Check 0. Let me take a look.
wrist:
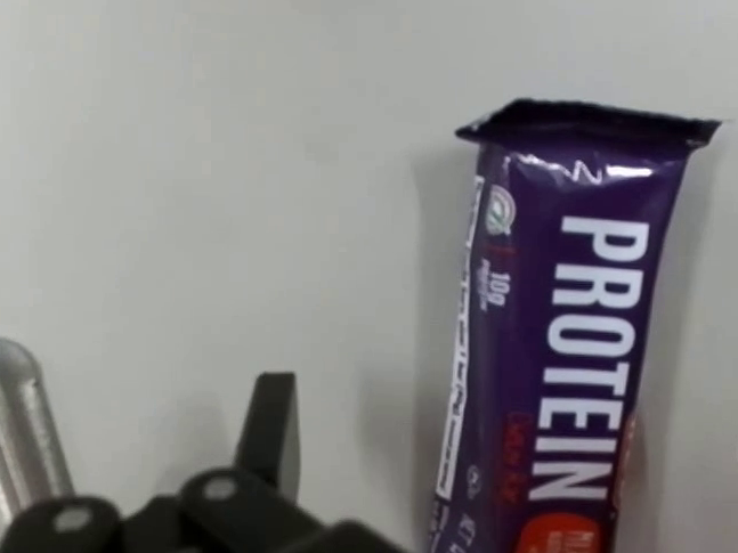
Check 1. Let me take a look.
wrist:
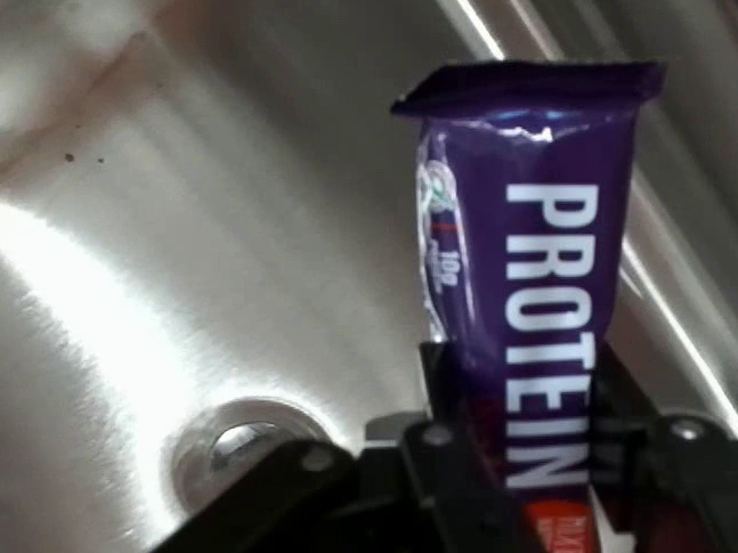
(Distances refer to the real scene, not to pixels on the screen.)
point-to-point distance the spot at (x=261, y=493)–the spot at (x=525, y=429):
6 cm
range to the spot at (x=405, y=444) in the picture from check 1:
13 cm
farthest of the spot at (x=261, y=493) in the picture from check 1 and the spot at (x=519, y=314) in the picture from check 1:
the spot at (x=519, y=314) in the picture from check 1
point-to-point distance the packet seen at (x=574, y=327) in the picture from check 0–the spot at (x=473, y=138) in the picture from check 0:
4 cm
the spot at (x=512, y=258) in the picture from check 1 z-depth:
14 cm
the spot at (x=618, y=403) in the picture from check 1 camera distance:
14 cm
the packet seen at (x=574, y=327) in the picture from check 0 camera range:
16 cm
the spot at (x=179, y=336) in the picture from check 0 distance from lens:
18 cm
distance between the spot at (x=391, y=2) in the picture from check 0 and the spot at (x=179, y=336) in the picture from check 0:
8 cm
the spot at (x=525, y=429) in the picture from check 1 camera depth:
15 cm
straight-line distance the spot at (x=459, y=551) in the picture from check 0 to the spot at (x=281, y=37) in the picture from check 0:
11 cm
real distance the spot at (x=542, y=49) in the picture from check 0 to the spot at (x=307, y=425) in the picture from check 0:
9 cm
